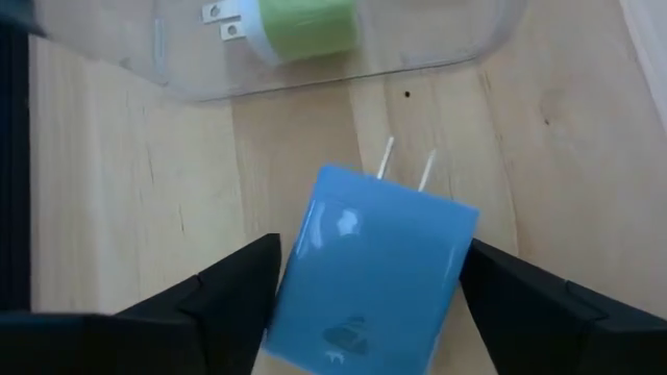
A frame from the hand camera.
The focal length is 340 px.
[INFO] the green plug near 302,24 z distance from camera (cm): 10.3
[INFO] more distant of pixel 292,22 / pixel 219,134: pixel 219,134
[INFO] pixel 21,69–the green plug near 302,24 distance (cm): 14.2
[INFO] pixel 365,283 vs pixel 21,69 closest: pixel 365,283
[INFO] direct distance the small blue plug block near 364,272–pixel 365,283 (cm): 0.3
